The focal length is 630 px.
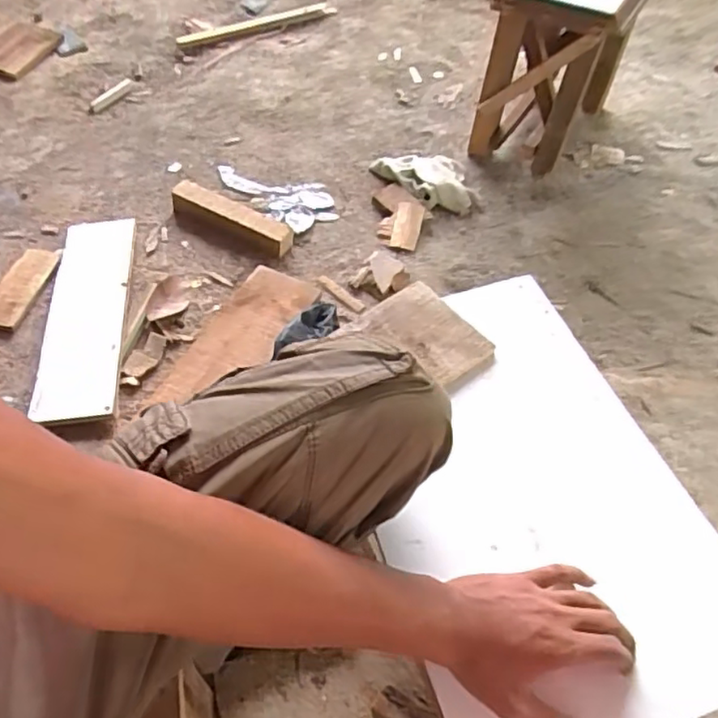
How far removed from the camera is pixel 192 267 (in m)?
1.084

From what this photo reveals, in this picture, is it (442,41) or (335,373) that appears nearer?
(335,373)

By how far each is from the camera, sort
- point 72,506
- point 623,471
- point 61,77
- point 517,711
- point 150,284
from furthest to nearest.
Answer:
point 61,77, point 150,284, point 623,471, point 517,711, point 72,506

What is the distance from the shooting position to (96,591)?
0.923ft

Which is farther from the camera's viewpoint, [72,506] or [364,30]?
[364,30]

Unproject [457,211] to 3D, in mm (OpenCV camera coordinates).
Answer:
(183, -277, 1220)

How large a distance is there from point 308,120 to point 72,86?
0.534 m

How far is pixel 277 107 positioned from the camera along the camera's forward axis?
138.2 centimetres

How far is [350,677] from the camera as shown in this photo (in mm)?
708

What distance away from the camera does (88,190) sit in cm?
115.9

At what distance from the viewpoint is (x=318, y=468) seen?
40.9cm

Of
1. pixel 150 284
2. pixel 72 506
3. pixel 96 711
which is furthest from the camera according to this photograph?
pixel 150 284

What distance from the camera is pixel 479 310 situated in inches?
27.51

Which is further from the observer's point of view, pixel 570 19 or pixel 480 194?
pixel 480 194

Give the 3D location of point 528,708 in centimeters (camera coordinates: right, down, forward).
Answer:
(11.4, 23.7, 43.9)

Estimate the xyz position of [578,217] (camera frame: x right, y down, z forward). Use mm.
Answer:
(404, -263, 1221)

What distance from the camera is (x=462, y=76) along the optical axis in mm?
1488

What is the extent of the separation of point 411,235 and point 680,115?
0.730m

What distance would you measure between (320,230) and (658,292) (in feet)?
1.931

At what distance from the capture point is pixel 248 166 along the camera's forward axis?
126.3 cm

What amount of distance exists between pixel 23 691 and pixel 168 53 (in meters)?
1.477

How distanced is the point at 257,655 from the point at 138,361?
0.462m

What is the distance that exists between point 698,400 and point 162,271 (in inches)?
34.12
